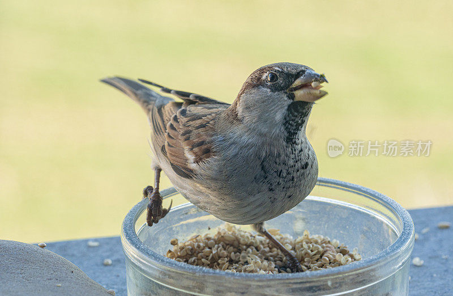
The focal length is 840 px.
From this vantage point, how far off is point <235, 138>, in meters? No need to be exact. 0.32 meters
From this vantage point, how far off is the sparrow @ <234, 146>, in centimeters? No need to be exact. 32 centimeters
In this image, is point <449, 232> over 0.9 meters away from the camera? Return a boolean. false
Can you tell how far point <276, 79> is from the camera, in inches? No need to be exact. 12 inches
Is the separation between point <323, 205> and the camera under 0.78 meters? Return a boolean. true
